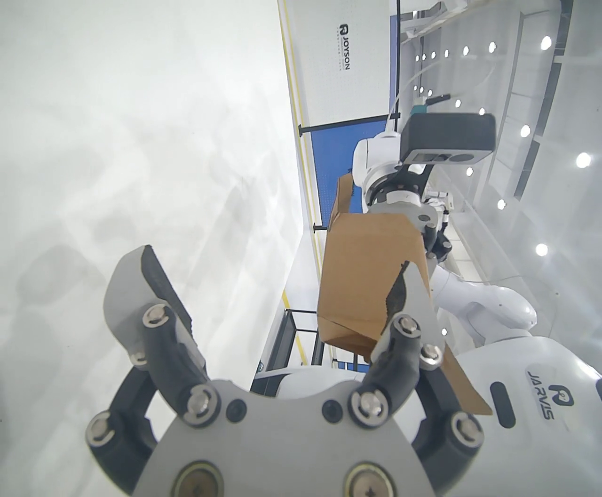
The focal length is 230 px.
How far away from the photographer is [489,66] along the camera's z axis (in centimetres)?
397.8

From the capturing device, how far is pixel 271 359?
2094 mm

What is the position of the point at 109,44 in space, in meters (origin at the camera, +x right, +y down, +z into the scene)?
(-0.124, -0.144, 0.140)

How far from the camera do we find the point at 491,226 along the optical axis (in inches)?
176.80

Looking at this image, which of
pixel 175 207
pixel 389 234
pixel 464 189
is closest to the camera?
pixel 389 234

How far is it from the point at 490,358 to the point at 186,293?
19.96 inches

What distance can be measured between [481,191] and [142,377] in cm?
644.2

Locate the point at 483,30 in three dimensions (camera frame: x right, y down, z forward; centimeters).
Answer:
(391.9, -444.0, 391.0)

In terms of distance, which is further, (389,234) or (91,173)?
(389,234)

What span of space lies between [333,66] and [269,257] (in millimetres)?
2821

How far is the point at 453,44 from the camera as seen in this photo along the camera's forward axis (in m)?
4.771

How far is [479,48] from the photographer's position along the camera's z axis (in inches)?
162.80

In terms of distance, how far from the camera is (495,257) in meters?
4.296

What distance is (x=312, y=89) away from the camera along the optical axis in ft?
8.367

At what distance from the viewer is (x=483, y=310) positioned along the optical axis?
1.684ft

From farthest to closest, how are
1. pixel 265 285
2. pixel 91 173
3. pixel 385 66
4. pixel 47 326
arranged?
pixel 385 66 → pixel 265 285 → pixel 91 173 → pixel 47 326

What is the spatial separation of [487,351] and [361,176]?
1.305 ft

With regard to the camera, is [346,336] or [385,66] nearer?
[346,336]

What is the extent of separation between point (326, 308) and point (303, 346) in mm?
3018

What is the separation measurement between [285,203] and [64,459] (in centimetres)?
51.9

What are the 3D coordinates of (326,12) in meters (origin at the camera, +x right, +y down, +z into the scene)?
(0.383, -2.394, 2.081)

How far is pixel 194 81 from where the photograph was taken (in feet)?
0.745

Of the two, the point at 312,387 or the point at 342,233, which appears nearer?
the point at 342,233
